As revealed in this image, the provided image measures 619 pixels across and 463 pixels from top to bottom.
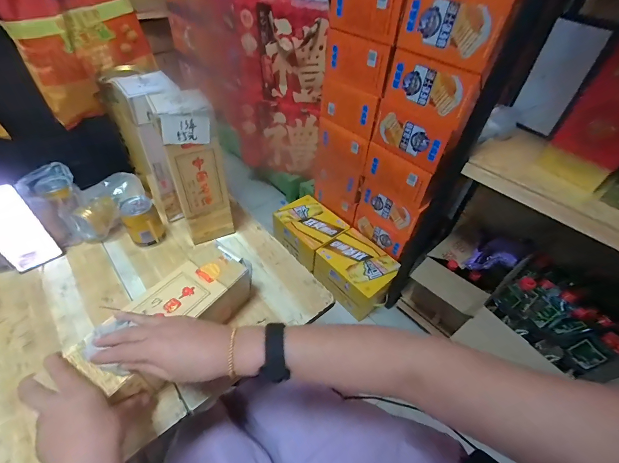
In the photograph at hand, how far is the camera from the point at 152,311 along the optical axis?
426mm

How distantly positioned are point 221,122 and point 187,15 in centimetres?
59.6

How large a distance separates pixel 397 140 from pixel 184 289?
72.4 centimetres

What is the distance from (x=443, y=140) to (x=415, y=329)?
26.94 inches

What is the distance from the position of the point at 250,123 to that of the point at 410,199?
2.881 ft

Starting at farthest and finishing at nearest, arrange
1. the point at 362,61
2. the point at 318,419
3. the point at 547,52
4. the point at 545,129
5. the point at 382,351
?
the point at 362,61 > the point at 545,129 > the point at 547,52 > the point at 318,419 > the point at 382,351

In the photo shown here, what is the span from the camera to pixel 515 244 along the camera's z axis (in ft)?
2.973

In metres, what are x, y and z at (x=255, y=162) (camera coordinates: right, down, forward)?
(-0.292, -0.370, 1.612)

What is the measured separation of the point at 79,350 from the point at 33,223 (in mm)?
313

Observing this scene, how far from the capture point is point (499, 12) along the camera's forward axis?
1.861 ft

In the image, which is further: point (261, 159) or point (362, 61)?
point (261, 159)

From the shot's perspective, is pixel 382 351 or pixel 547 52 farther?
pixel 547 52

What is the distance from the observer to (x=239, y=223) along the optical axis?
695mm

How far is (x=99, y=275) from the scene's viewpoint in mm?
564

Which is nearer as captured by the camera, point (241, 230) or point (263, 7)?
point (241, 230)

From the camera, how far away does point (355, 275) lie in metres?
1.074

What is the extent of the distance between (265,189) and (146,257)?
1.151 metres

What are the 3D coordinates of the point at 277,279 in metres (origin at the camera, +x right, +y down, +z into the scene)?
(-0.063, 0.095, 0.591)

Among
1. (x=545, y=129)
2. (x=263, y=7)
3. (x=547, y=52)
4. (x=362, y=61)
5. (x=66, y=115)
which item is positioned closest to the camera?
(x=66, y=115)

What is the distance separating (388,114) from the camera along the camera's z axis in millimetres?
873

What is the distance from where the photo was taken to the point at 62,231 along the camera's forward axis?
1.999 feet

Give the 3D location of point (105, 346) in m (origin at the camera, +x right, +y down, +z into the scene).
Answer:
(-0.249, 0.140, 0.365)

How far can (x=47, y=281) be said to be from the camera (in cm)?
55.1
